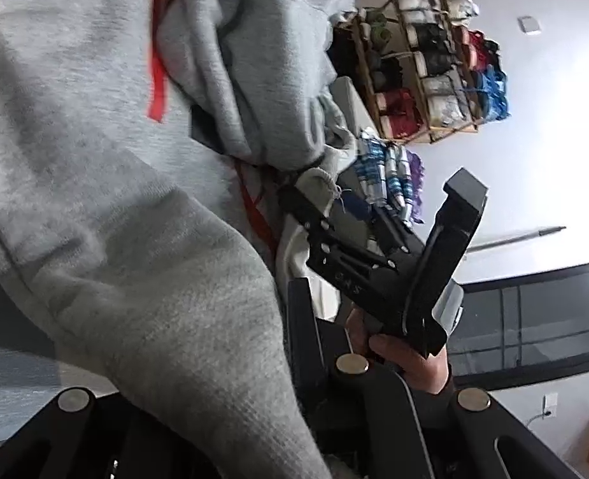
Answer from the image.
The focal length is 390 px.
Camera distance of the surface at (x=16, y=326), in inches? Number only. 4.4
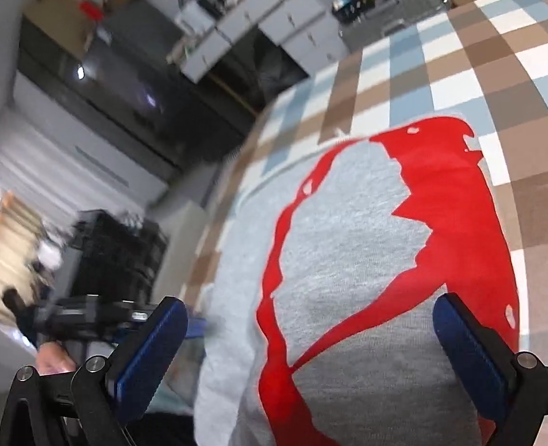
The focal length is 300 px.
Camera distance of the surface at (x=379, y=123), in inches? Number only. 13.4
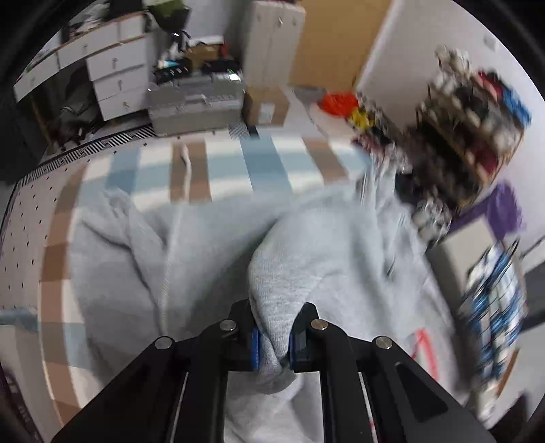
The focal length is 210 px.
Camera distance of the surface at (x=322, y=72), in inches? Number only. 54.2
